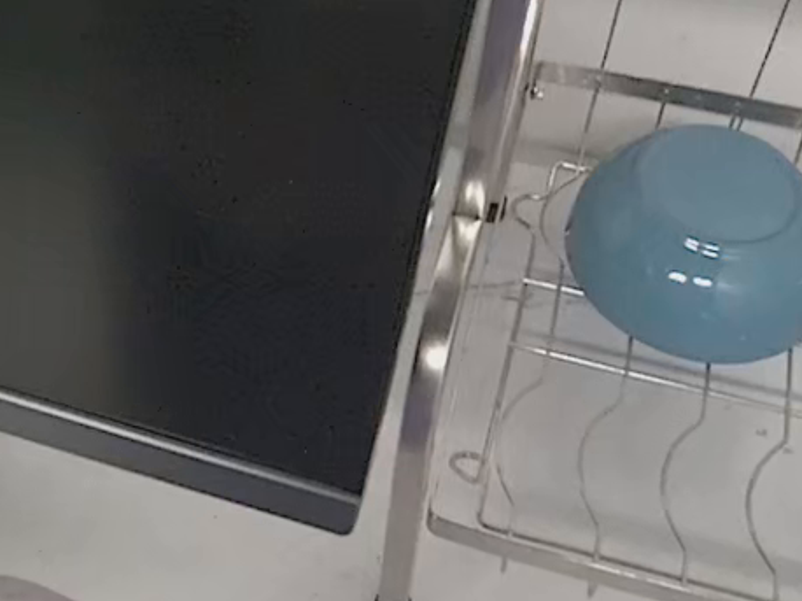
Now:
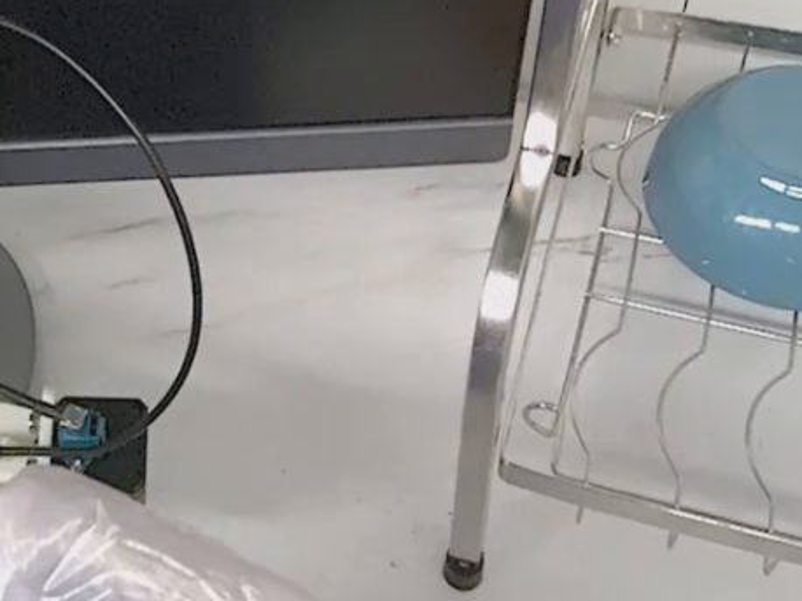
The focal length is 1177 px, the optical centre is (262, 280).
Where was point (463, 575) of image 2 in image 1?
out of view
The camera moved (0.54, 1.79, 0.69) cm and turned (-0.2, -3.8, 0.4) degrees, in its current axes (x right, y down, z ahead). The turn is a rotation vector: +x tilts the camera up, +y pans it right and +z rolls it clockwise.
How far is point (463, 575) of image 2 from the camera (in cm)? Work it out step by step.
Same point in image 1: out of view, so can't triangulate
Estimated depth ~ 47.9 cm
